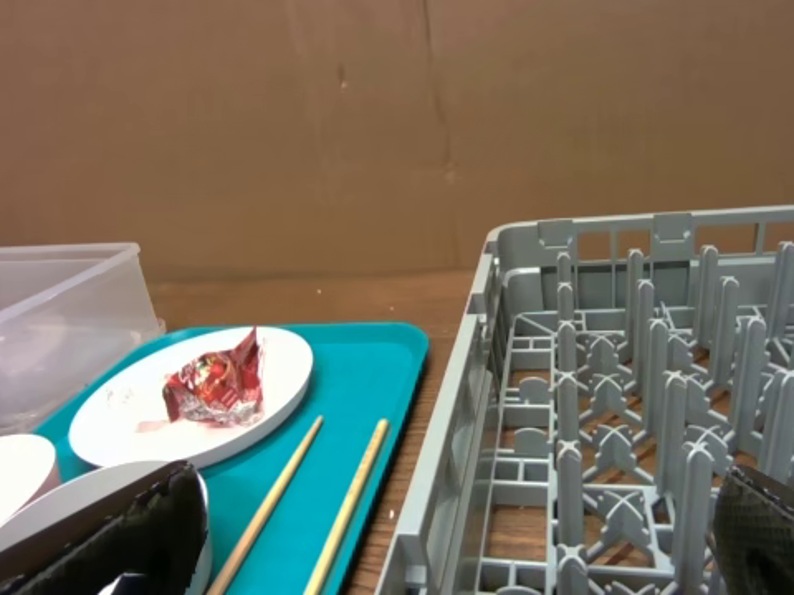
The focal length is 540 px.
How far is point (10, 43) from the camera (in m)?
0.629
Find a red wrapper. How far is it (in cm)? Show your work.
Location: (214, 390)
Endpoints: (168, 380), (258, 376)
Size in the image = √((258 - 168)² + (380 - 376)²) = 90 px
Real size ≈ 6.9 cm
Depth = focal length · real size / size in the image = 540 · 6.9 / 90 = 41.4 cm
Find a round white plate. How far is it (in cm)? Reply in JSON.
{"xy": [124, 407], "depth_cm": 44.7}
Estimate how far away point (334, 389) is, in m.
0.449
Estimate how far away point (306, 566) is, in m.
0.295
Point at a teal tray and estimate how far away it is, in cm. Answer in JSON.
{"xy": [368, 354], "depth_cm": 49.2}
